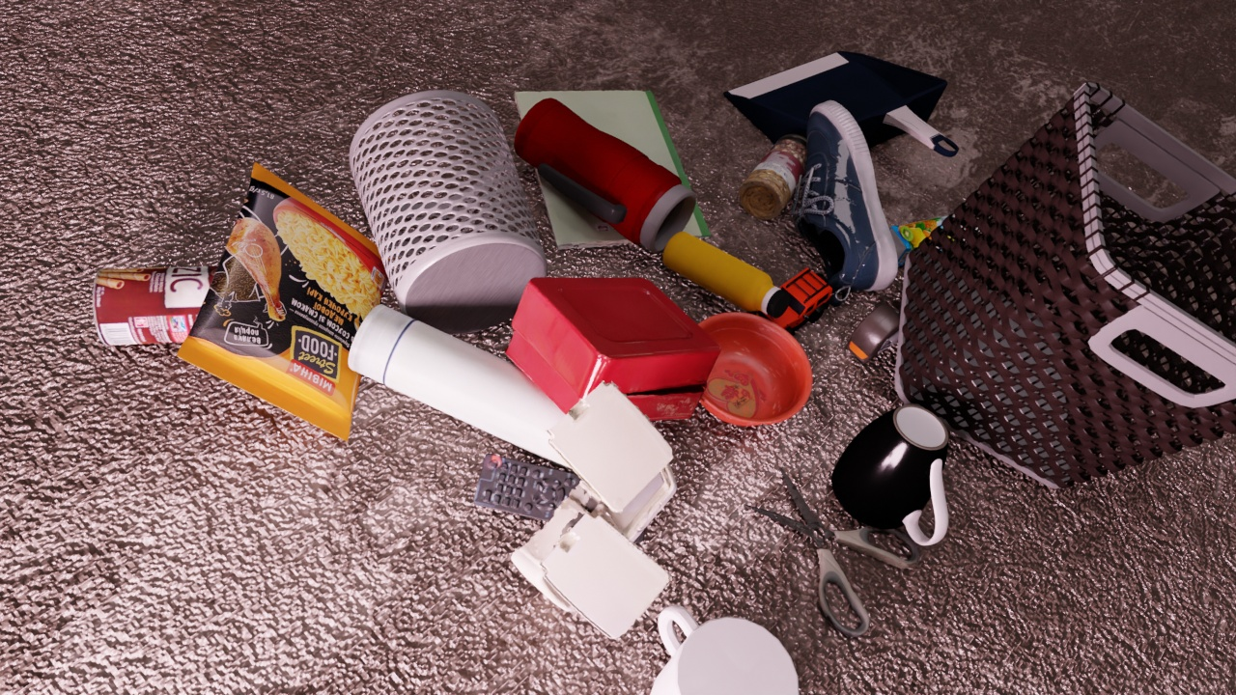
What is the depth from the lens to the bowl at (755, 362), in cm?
87.1
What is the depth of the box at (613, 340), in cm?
79.0
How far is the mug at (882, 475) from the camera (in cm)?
79.4
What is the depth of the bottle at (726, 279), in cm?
91.9
